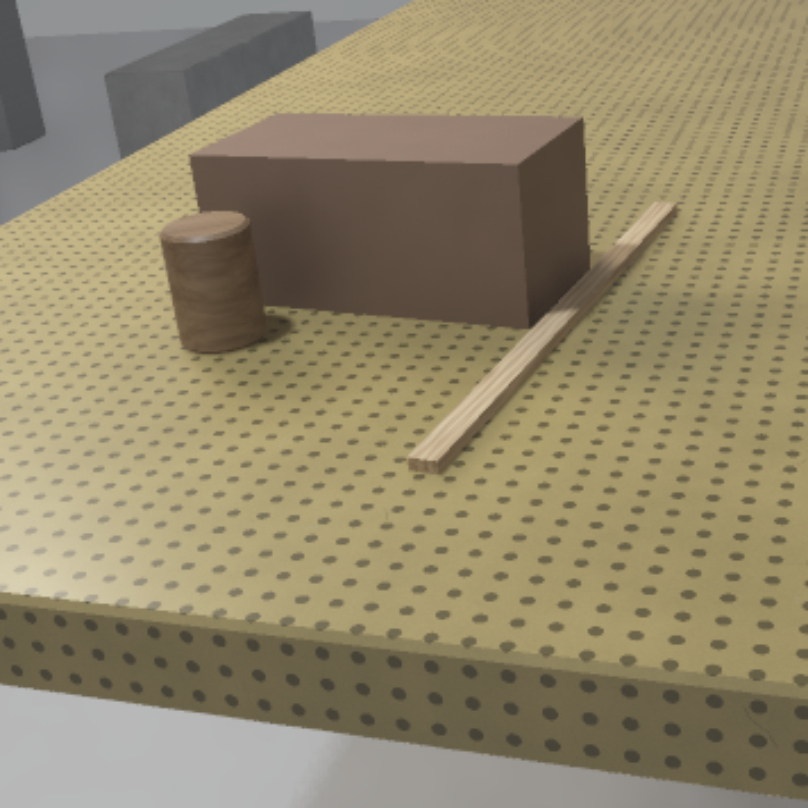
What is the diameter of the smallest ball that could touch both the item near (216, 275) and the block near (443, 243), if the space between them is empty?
~0.015 m

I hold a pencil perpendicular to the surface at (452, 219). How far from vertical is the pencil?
~90°

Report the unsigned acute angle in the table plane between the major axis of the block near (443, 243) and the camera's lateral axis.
~27°

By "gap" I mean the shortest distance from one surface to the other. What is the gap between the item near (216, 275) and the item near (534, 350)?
~0.094 m

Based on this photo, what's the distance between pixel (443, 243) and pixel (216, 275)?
~0.077 m

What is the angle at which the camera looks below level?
~25°

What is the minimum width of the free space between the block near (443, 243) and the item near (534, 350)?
~0.004 m

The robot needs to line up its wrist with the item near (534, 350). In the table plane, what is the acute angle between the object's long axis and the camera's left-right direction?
~63°

